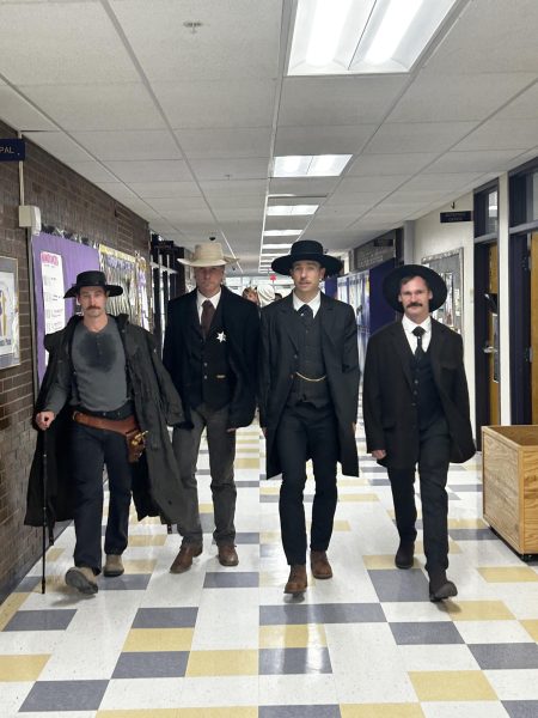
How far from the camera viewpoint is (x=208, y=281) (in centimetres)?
416

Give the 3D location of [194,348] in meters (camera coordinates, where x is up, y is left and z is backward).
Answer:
(0.05, 0.39, -4.14)

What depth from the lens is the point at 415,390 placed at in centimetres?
380

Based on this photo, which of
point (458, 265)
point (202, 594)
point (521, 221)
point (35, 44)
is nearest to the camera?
point (35, 44)

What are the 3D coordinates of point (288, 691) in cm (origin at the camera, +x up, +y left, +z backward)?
(-120, -7, -289)

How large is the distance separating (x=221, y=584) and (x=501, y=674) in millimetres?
1508

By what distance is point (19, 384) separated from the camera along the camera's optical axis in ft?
14.6

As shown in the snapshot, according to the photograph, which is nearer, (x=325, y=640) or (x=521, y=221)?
(x=325, y=640)

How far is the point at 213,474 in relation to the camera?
4.27 meters

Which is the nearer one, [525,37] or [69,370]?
[525,37]

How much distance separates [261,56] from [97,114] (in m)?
1.25

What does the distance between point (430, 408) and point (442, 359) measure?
239 mm

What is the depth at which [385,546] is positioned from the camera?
461cm

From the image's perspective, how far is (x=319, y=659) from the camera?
3133mm

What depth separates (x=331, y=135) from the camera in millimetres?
5082

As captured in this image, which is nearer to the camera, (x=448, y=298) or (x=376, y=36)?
(x=376, y=36)

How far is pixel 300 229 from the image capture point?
11500 mm

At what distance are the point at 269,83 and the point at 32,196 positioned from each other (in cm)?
178

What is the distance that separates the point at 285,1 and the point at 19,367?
8.30ft

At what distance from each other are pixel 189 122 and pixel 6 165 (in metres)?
1.05

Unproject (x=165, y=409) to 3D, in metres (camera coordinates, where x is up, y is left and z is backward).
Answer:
(-0.26, 0.52, -4.04)

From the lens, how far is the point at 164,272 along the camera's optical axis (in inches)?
508

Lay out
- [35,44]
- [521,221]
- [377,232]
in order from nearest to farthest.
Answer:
[35,44]
[521,221]
[377,232]
